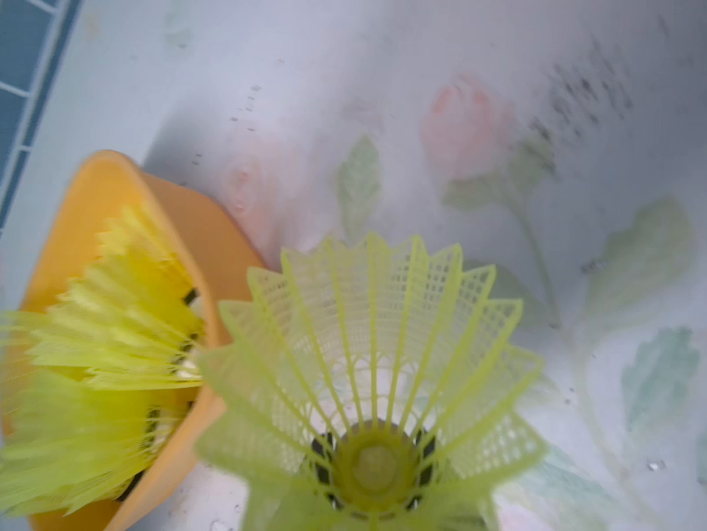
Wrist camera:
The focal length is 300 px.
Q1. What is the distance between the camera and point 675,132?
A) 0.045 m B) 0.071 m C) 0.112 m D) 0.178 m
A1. C

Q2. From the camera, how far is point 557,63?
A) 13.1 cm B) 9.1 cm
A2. A

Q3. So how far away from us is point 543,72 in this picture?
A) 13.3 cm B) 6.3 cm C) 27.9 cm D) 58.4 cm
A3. A

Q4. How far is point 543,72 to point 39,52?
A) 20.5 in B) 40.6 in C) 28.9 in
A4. A

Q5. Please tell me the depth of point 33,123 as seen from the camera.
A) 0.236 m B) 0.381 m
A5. B

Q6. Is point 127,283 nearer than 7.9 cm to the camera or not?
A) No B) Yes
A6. A

